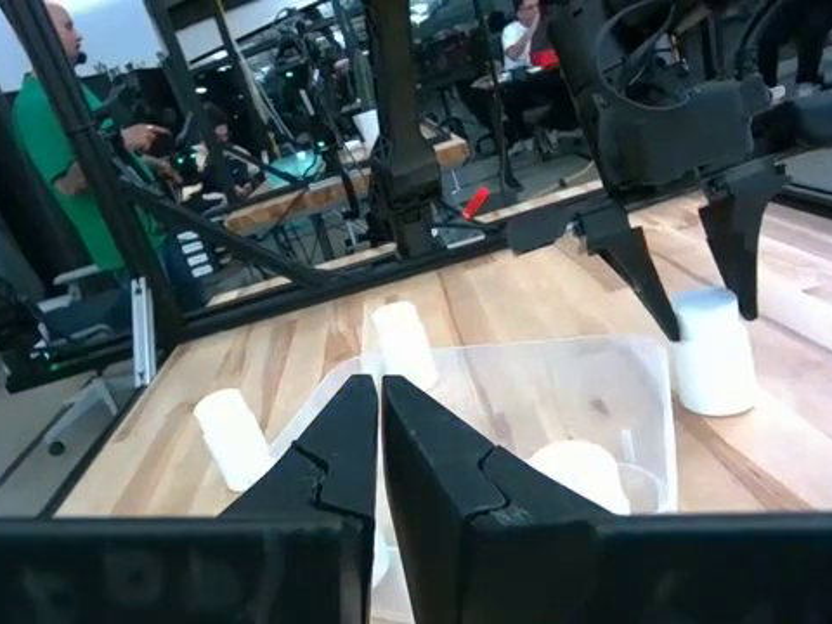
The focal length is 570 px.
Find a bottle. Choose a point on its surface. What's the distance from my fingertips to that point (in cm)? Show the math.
Where the fingertips would meet: pixel (388, 405), depth ≈ 10.9 cm
Bottle: pixel (715, 361), depth ≈ 32.8 cm
Forward = object depth - fingertip depth = 32.8 - 10.9 = 21.9 cm
Right of the fingertips ≈ 21.3 cm
Down from the fingertips ≈ 1.2 cm
Distance = √(forward² + right² + down²) = √(21.9² + 21.3² + 1.2²) = 30.6 cm
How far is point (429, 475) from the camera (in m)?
0.07
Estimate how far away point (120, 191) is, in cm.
73.0
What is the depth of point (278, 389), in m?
0.58
